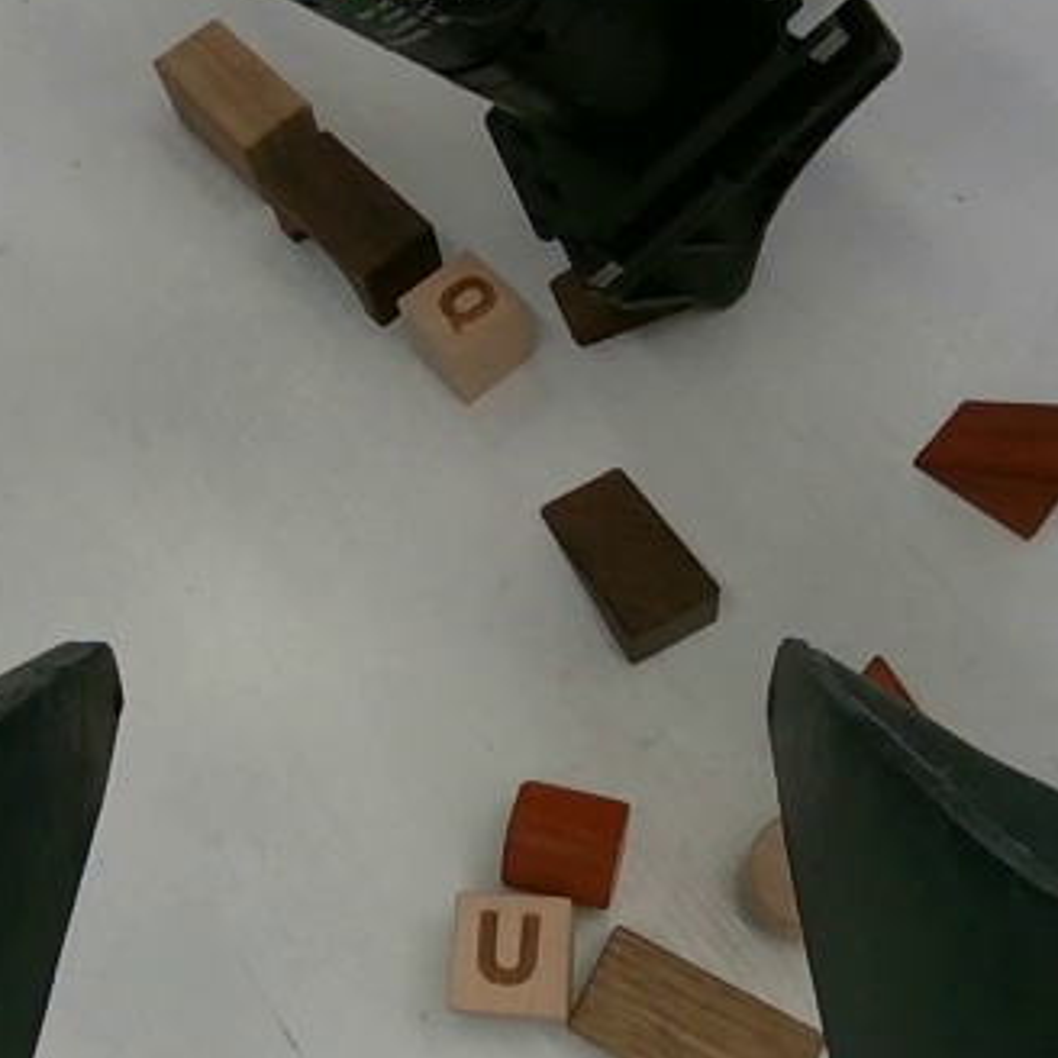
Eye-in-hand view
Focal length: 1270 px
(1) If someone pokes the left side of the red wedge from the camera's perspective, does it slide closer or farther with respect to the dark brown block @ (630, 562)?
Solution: farther
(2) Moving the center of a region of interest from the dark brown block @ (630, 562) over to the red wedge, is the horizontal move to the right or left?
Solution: right
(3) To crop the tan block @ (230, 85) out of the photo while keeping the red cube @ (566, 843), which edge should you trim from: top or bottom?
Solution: top
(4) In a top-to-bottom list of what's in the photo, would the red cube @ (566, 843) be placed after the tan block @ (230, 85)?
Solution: yes
